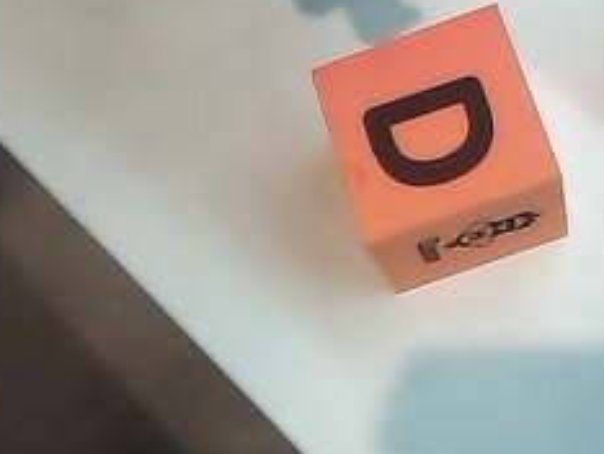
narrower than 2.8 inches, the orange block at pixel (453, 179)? Yep.
